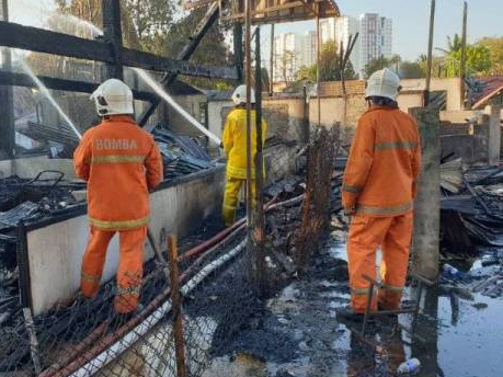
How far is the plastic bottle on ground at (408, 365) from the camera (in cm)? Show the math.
Edges: (396, 368), (420, 363)
Real span ~ 17.3 cm
Span in the image = sqrt((420 - 396)**2 + (368 - 363)**2) = 25 px
Focal length ~ 480 px
Depth = focal length * real span / span in the image = 480 * 17.3 / 25 = 332.2 cm
